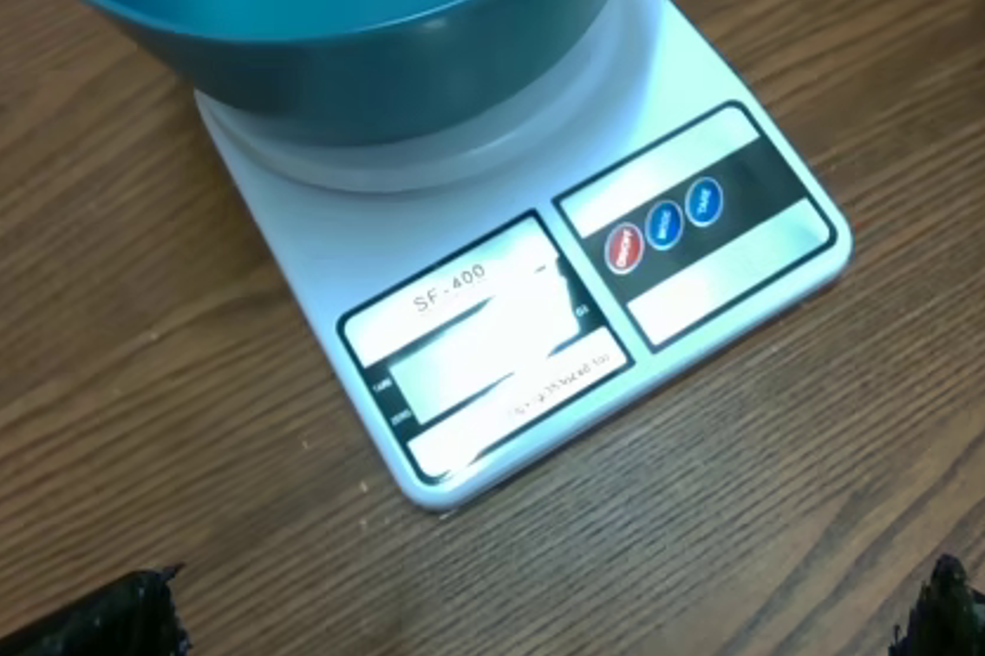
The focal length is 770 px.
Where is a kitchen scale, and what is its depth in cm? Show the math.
Position in the image: (535, 253)
Edge pixels: (306, 311), (738, 78)
Size in the image = sqrt((738 - 306)^2 + (311 - 78)^2) = 491 px
Actual size: about 15.0 cm
Distance from the camera = focal length * actual size / size in the image = 770 * 15.0 / 491 = 23.5 cm
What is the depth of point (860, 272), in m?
0.239
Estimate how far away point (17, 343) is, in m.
0.247
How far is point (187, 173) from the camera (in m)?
0.266
